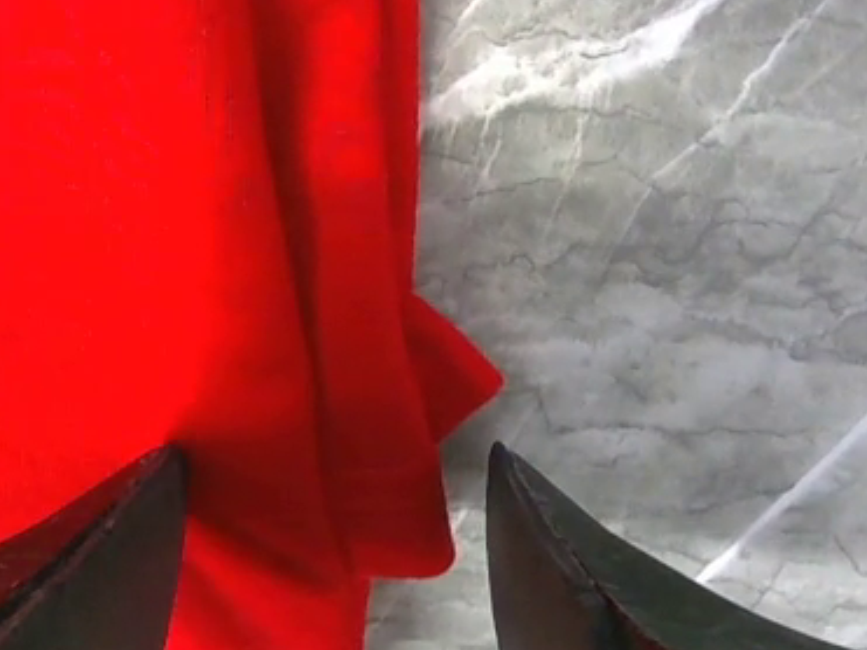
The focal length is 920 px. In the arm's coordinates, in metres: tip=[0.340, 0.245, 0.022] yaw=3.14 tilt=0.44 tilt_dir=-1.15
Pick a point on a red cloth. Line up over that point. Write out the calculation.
Red cloth: at (10, 113)
Going straight down, the gripper lands at: (332, 474)
Gap right in the picture: about -0.045 m
Gap up in the picture: about 0.056 m
Picture right, in the arm's axes = (cos(yaw), sin(yaw)) = (cos(3.14), sin(3.14)) = (-1.000, 0.002)
Picture up, in the arm's axes = (-sin(yaw), cos(yaw)) = (-0.002, -1.000)
Move = gap right * picture right + gap up * picture up = -0.045 * (-1.000, 0.002) + 0.056 * (-0.002, -1.000) = (0.045, -0.056) m
New position = tip + move = (0.340, 0.245) + (0.045, -0.056) = (0.385, 0.189) m
Length of the move = sqrt(0.045^2 + (-0.056)^2) = 0.072 m
Lined up before the move (within 0.02 m)? 0.072 >= 0.02, so no
